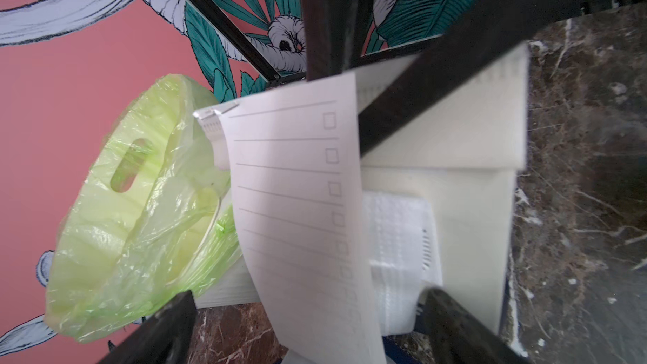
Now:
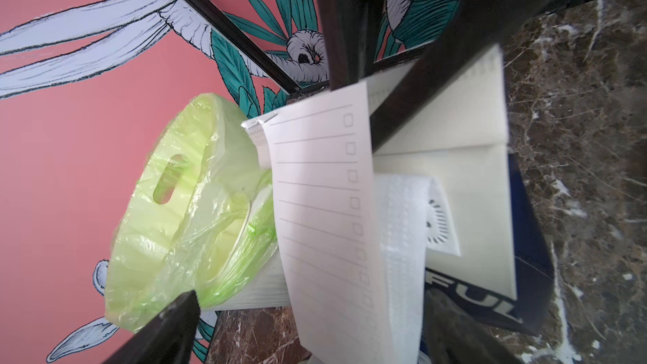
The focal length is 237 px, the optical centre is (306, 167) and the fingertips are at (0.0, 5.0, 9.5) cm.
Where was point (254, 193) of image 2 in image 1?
[224, 189]
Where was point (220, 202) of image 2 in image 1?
[185, 198]
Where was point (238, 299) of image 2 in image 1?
[202, 299]
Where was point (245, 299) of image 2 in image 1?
[210, 299]
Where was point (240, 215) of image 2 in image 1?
[207, 213]
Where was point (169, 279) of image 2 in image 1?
[122, 284]
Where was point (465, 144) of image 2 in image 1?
[468, 165]
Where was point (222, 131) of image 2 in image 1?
[191, 119]
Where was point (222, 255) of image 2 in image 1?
[186, 256]
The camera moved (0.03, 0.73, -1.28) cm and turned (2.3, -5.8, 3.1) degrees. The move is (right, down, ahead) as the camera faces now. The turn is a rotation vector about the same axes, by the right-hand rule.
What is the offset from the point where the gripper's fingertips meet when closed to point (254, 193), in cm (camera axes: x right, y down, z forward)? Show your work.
Match in image 1: (224, 189)
Lens distortion: small
Corrected for the turn = (224, 189) rotated by (-2.3, 5.8, -3.1) degrees = (251, 202)
Parallax in y = 202 - 193 = 9 px, too small to triangulate
Estimated depth ≈ 25.3 cm
Right of the camera ≈ -5.6 cm
Down from the camera ≈ 2.6 cm
From the fingertips = (right, down, depth) - fingertips = (-5.6, 2.6, 25.3) - (0.0, 5.0, 9.5) = (-5.6, -2.4, 15.8) cm
Would the fingertips close on that exact spot? no
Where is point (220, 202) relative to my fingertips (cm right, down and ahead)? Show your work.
Match in image 1: (185, 198)
Lens distortion: small, but non-square pixels can throw off triangulation
Estimated depth ≈ 21.2 cm
Right of the camera ≈ -7.7 cm
Down from the camera ≈ 2.9 cm
From the fingertips = (right, down, depth) - fingertips = (-7.7, 2.9, 21.2) - (0.0, 5.0, 9.5) = (-7.7, -2.1, 11.7) cm
Would the fingertips close on that exact spot? no
